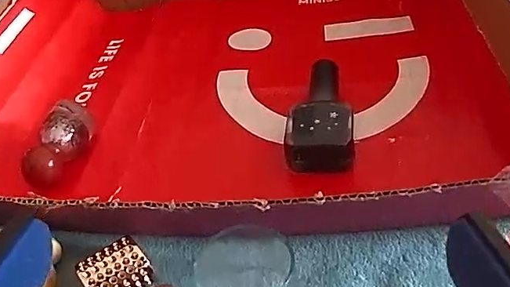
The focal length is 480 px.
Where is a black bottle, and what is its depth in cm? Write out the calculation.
Position in the image: (319, 125)
Edges: (287, 116), (353, 116)
Span in pixels = 353 - 287 = 66 px
True span: about 3.4 cm
Distance from the camera = focal length * true span / span in pixels = 480 * 3.4 / 66 = 24.7 cm
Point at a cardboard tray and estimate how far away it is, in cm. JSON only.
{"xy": [504, 25], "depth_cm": 21.4}
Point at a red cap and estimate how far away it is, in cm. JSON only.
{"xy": [45, 166], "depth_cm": 25.3}
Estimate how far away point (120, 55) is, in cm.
37.6
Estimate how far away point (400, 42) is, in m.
0.32
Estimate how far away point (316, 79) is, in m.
0.28
